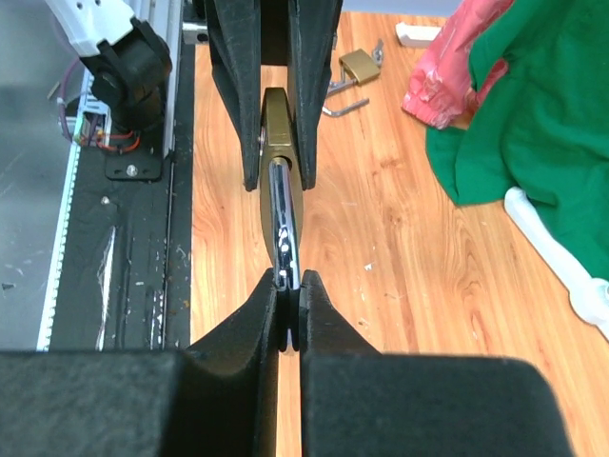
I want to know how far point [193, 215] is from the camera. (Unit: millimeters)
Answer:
I'd say 533 mm.
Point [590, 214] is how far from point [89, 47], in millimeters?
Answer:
Close to 642 mm.
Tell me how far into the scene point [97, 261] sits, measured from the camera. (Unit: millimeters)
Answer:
Its depth is about 489 mm.
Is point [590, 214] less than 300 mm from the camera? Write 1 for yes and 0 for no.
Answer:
0
